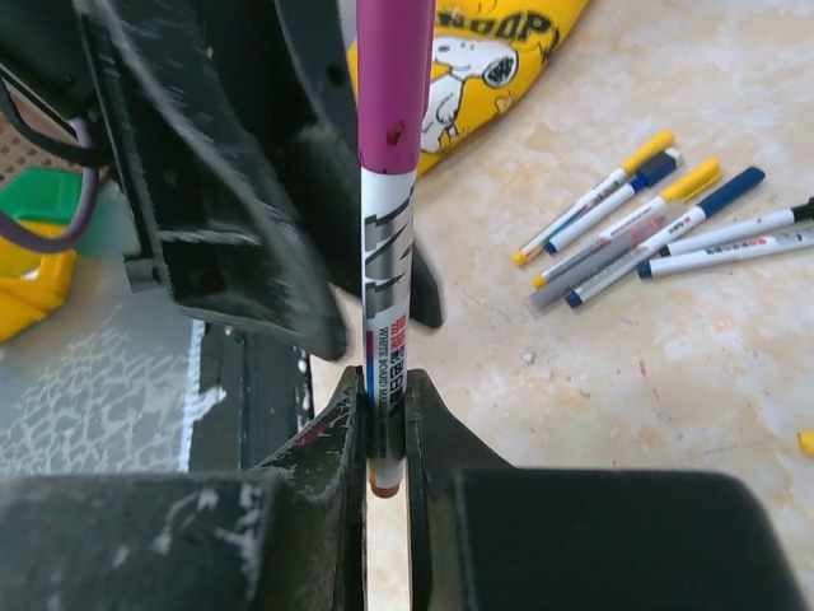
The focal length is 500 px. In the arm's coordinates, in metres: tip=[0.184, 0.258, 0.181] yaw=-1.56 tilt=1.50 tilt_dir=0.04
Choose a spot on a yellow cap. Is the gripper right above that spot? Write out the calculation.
Yellow cap: pixel (663, 139)
Spot straight below the gripper: (394, 377)
Offset right in the image ≈ 0.136 m
Offset up in the image ≈ 0.230 m
Image right, in the arm's axes = (cos(yaw), sin(yaw)) = (cos(-1.56), sin(-1.56)) = (0.011, -1.000)
Image up, in the arm's axes = (-sin(yaw), cos(yaw)) = (1.000, 0.011)
Move = offset right × image right + offset up × image up = 0.136 × (0.011, -1.000) + 0.230 × (1.000, 0.011) = (0.231, -0.133) m
Target = tip + move = (0.184, 0.258) + (0.231, -0.133) = (0.415, 0.125) m
Length of the move = √(0.231² + (-0.133)²) = 0.267 m
Lined up (within 0.02 m)? 0.267 ≥ 0.02, so no
